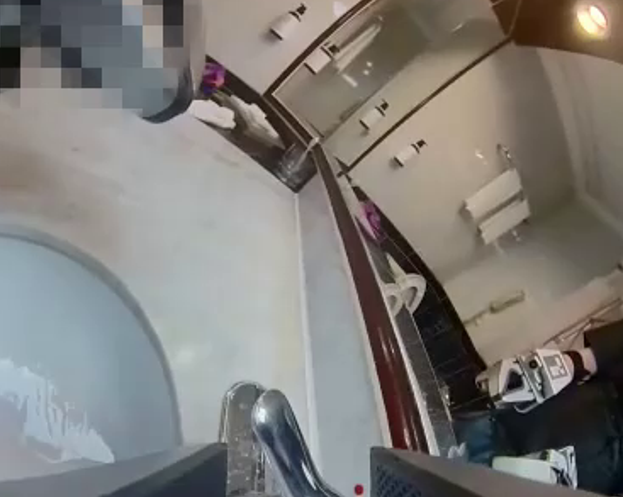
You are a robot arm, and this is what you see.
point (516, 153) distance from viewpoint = 125.5 cm
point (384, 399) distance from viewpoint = 21.6 cm
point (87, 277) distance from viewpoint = 18.9 cm
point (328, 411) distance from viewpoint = 25.5 cm
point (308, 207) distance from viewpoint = 66.6 cm
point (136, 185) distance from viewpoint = 31.7 cm
